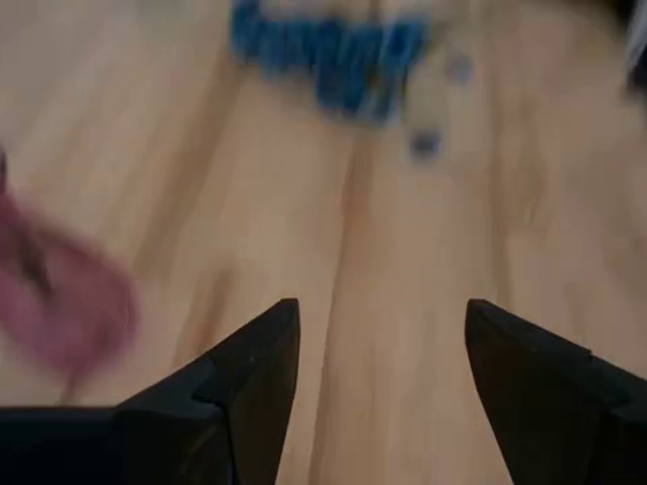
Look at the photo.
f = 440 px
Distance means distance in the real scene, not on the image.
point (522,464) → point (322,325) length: 23.1 cm
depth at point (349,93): 43.6 cm
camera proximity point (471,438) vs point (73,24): Point (471,438)
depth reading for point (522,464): 7.8 cm
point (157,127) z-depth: 38.3 cm
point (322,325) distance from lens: 30.5 cm
